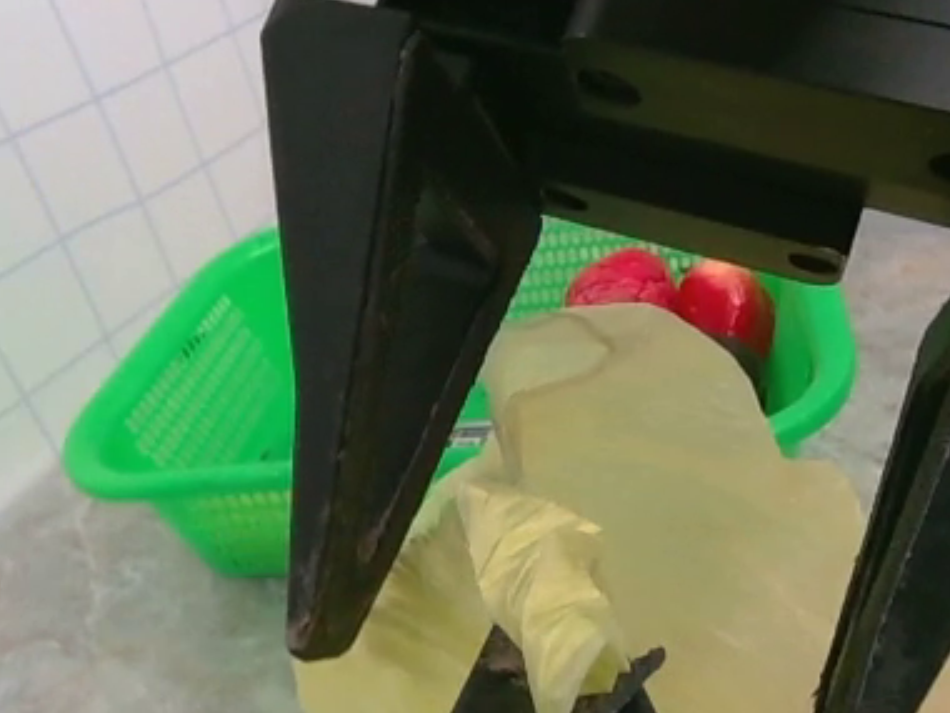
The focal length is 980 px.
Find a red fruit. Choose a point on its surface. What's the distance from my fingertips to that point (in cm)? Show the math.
Where the fingertips would meet: at (550, 660), depth ≈ 9.6 cm
Red fruit: at (631, 273), depth ≈ 56.2 cm
Forward = object depth - fingertip depth = 56.2 - 9.6 = 46.6 cm
Right of the fingertips ≈ 5.2 cm
Down from the fingertips ≈ -6.1 cm
Total distance = √(forward² + right² + down²) = √(46.6² + 5.2² + (-6.1)²) = 47.3 cm
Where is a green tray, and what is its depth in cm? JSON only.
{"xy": [186, 429], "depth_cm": 54.3}
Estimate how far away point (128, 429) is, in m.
0.502
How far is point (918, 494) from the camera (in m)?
0.100
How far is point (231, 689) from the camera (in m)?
0.449
